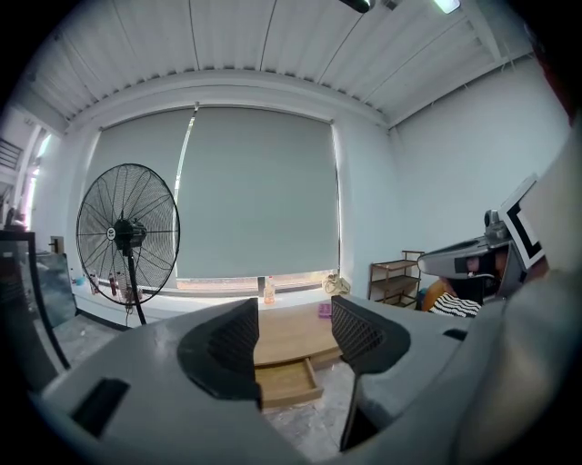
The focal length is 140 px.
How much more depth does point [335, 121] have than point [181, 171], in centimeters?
46 cm
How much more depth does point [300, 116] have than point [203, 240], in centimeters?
33 cm
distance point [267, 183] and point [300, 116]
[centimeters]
106 cm
